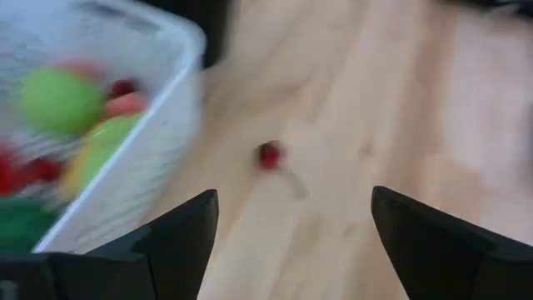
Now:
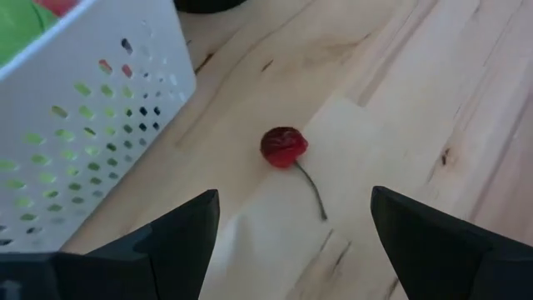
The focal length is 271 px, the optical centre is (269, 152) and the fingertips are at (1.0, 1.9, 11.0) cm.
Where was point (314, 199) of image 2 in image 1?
[292, 187]
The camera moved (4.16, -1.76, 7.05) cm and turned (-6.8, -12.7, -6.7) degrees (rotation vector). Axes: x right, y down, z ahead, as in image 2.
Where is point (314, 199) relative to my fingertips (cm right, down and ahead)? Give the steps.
In image 1: (292, 187)
Lens distortion: small
Without the rotation = (292, 187) rotated by (6.8, 12.7, 6.7) degrees = (352, 162)
Shift in x = 352 - 314 = 38 px
Pixels from centre = 352 - 269 = 83 px
Depth = (focal length * move right - pixels from centre * move ahead) / shift = (271 * 4.16 - 83 * 7.05) / 38 = (1127.36 - 585.15) / 38 = 542.21 / 38 = 14.3 cm
Right of the camera = (x - centre x) * depth / focal length = (314 - 269) * 14.3 / 271 = 2.4 cm
Down from the camera = (y - centre y) * depth / focal length = (199 - 152) * 14.3 / 271 = 2.5 cm
From the fingertips = (right, down, depth) - fingertips = (2.4, 2.5, 14.3) - (1.0, 1.9, 11.0) = (1.4, 0.6, 3.3) cm
Between the fingers? no
